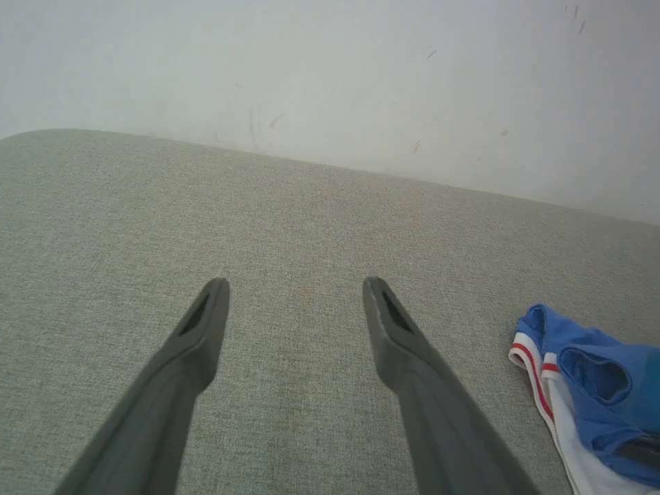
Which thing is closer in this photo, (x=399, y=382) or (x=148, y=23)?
(x=399, y=382)

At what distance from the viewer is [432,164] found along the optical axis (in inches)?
22.47

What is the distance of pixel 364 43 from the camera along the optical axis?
45.5 centimetres

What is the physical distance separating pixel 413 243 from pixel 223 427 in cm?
21.3

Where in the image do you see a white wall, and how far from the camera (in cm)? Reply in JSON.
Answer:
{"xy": [312, 68], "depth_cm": 47.7}

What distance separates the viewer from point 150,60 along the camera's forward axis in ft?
1.547

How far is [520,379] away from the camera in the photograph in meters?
0.223

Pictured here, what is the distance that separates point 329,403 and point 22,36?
65.6 centimetres

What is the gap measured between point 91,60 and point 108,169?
279 millimetres

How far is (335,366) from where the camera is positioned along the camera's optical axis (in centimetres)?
20.5

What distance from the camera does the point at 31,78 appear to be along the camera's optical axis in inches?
19.06

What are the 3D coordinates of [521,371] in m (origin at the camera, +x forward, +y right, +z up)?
(0.227, 0.123, -0.080)

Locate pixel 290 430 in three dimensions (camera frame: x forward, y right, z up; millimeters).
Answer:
(176, -21, -95)

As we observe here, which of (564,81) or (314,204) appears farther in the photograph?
(564,81)

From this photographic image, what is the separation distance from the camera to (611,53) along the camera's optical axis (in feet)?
1.506

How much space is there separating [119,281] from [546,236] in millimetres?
401

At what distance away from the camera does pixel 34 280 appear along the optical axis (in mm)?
210

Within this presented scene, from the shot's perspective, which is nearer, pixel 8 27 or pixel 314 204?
pixel 314 204
